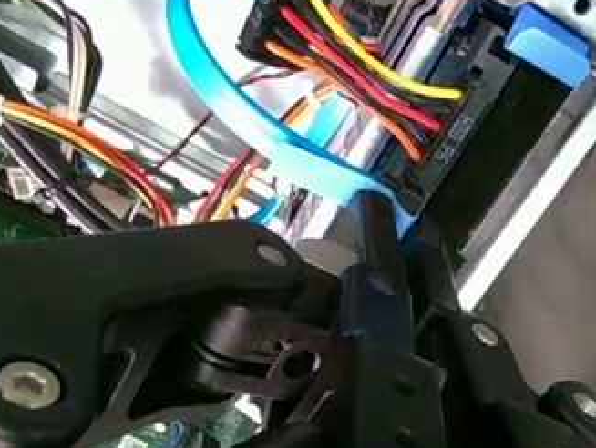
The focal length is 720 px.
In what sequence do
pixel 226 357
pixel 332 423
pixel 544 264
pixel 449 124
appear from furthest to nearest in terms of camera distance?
1. pixel 544 264
2. pixel 449 124
3. pixel 226 357
4. pixel 332 423

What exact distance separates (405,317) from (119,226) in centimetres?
15.9

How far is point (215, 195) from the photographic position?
25.4cm

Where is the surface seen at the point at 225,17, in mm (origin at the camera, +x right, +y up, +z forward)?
(-29, 82, 298)

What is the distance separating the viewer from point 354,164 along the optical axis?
16.5 cm

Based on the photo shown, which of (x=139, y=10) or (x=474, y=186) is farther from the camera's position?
(x=139, y=10)

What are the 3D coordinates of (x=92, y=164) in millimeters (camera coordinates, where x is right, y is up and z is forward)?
(-82, 23, 297)

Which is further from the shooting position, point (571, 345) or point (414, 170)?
point (571, 345)

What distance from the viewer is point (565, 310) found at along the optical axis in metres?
0.244

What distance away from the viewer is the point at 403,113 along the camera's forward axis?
14.9cm

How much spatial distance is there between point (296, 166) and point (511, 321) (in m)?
0.155

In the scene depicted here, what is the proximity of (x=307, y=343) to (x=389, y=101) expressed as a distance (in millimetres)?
59

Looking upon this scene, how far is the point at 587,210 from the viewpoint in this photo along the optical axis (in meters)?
0.266

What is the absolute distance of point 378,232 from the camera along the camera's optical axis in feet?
0.453

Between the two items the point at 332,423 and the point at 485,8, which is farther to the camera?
the point at 485,8

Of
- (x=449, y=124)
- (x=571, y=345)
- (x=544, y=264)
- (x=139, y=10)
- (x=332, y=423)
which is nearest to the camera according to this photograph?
(x=332, y=423)

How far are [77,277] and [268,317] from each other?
0.102ft

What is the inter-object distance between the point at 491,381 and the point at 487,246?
0.061 m

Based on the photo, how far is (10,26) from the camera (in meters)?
0.301

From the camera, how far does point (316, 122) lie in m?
0.235

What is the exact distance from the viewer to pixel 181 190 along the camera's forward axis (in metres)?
0.324

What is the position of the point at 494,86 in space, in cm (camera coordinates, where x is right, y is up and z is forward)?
(4.1, 2.8, 15.0)
